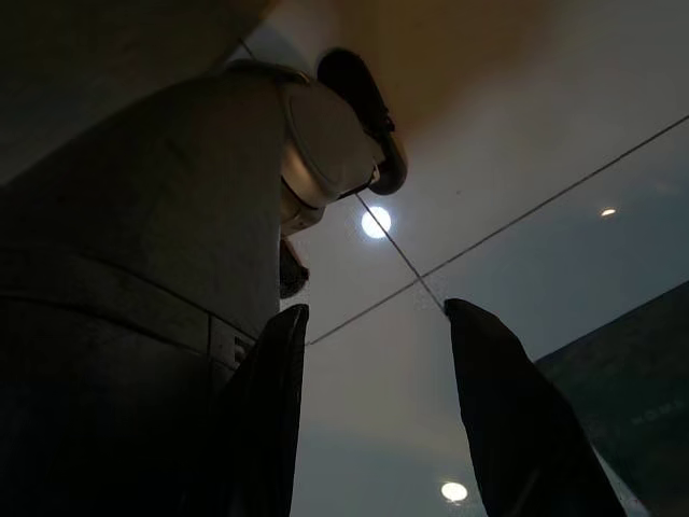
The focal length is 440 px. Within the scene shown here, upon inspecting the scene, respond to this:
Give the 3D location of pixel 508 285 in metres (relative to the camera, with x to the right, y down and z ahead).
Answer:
(0.226, 0.046, 0.599)

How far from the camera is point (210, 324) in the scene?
0.329 ft

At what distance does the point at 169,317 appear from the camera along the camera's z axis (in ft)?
0.310

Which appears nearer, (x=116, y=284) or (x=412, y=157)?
(x=116, y=284)

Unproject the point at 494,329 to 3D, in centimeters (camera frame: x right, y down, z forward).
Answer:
(3.1, 1.6, 9.1)

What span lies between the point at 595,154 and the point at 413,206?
230 millimetres

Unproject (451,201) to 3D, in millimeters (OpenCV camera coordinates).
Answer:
(142, -67, 578)

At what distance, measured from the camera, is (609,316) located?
1.937 ft

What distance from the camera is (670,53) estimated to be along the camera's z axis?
486 mm

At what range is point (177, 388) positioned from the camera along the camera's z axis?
89 millimetres

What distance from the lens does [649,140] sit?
1.702 ft

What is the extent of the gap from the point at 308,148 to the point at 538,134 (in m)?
0.406

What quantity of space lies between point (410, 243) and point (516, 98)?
225 mm

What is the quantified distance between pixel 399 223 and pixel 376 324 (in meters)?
0.167

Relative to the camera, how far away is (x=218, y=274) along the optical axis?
114 millimetres

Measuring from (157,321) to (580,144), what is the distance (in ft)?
1.862

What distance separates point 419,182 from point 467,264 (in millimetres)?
131

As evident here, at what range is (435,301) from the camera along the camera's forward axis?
0.632m

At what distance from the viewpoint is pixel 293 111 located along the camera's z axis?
0.228 metres

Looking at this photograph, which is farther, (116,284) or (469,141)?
(469,141)

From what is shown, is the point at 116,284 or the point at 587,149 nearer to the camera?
the point at 116,284
